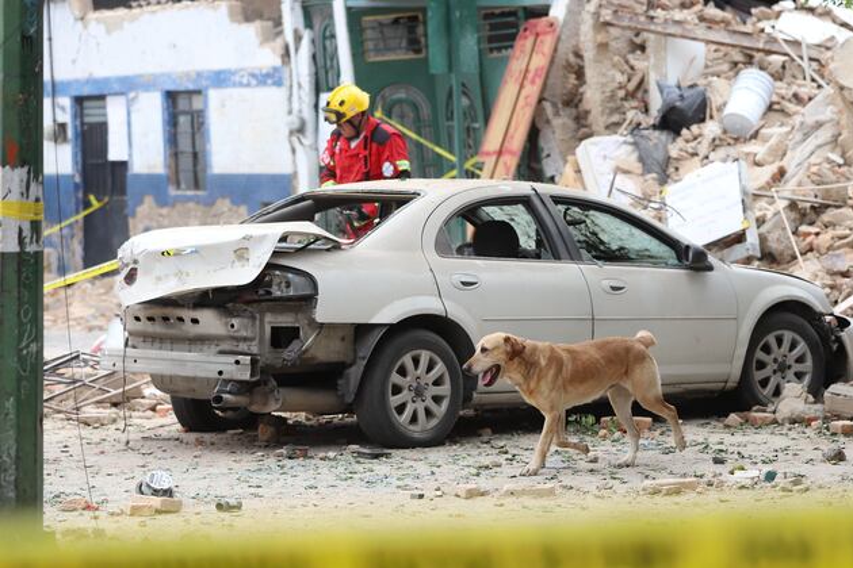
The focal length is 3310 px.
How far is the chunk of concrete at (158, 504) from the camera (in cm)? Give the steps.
Endpoints: (129, 504), (182, 508)
Physical size ≈ 24.7 cm
Size in pixels = √((182 - 129)² + (508 - 504)²) = 53 px
Depth = focal length × physical size / size in pixels = 3310 × 24.7 / 53 = 1542.6 cm
